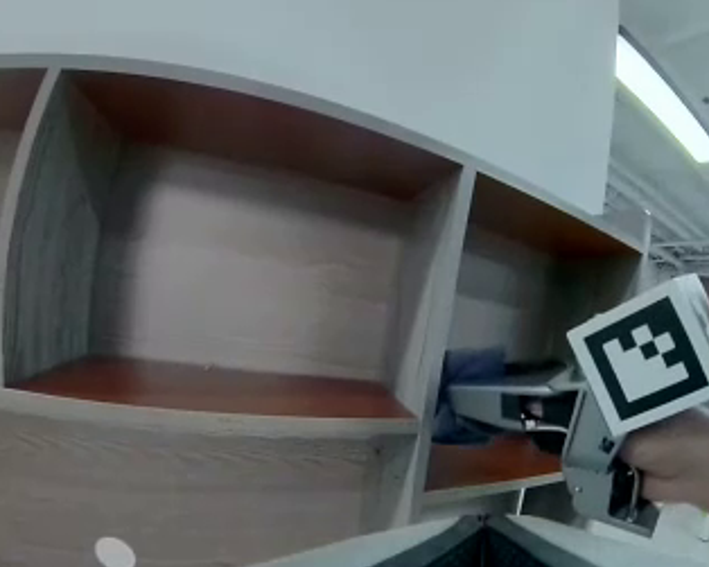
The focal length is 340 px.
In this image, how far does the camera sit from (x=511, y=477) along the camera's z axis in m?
0.27

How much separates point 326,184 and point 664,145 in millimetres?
3096

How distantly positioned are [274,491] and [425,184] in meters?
0.35

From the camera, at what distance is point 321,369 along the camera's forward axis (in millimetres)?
361

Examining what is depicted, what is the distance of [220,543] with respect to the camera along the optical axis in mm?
335

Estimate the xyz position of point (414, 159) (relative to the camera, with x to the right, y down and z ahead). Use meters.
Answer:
(0.043, -0.101, 0.275)

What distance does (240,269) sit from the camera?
356 millimetres

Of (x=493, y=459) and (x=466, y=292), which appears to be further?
(x=466, y=292)

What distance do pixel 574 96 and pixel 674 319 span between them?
0.52 metres

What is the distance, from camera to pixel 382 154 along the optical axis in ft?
0.93

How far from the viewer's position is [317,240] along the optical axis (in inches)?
14.51

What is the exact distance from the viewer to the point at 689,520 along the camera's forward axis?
1.20 metres

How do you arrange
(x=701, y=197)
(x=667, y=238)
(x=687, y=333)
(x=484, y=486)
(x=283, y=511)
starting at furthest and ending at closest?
(x=667, y=238) > (x=701, y=197) > (x=283, y=511) > (x=484, y=486) > (x=687, y=333)

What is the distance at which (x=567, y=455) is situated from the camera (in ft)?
0.49

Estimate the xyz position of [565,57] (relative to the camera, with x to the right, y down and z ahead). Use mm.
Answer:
(308, -399, 459)

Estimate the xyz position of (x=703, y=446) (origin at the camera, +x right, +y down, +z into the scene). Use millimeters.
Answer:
(184, 85, 105)

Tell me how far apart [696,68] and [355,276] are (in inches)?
98.82

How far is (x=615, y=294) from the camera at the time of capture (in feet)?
1.09

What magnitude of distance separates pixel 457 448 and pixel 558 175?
0.42m

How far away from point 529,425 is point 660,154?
3.29m

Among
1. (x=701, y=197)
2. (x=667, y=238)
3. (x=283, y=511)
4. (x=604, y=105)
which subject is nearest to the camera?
(x=283, y=511)

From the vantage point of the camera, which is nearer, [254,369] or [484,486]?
[484,486]

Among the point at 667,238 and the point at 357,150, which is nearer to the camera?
the point at 357,150
